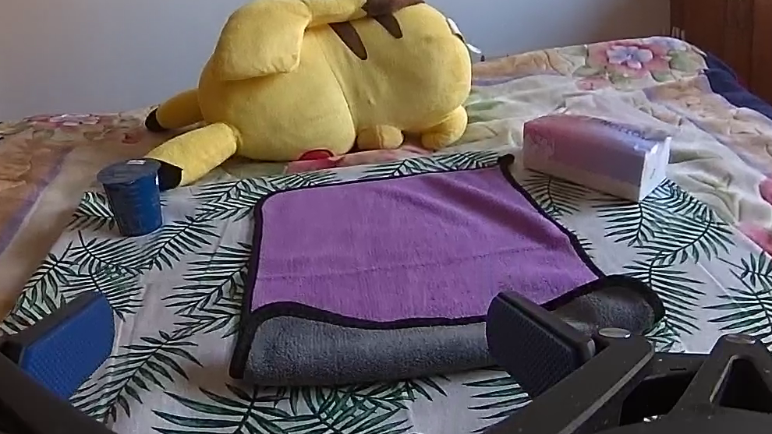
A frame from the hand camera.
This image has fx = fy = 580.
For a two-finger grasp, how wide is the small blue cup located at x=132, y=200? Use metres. ~0.056 metres
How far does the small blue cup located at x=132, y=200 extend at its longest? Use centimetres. ~8.0 centimetres
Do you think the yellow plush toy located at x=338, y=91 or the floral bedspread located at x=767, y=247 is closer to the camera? the floral bedspread
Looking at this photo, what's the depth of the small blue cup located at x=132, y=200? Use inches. ~22.7 inches
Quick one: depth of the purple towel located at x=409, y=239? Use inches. ~20.4 inches
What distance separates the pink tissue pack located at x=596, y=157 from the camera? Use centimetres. ~55.8 centimetres
